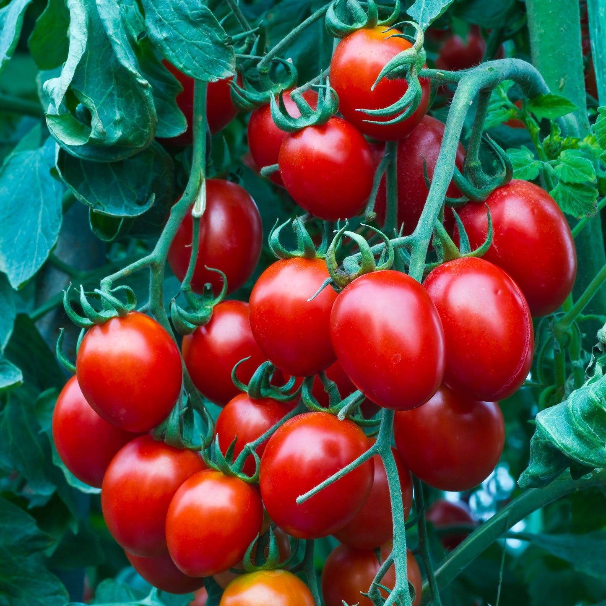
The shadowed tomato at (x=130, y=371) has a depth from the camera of 37.4 cm.
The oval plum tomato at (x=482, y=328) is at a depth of 32.8 cm.
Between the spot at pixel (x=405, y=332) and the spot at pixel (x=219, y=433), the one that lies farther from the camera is the spot at pixel (x=219, y=433).
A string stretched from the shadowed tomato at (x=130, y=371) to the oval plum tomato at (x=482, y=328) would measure 12.0 cm.
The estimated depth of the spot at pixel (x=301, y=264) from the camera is 35.5 cm.
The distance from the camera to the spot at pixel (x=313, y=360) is 35.0 cm.
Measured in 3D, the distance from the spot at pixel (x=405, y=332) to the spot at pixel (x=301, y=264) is 5.8 cm.
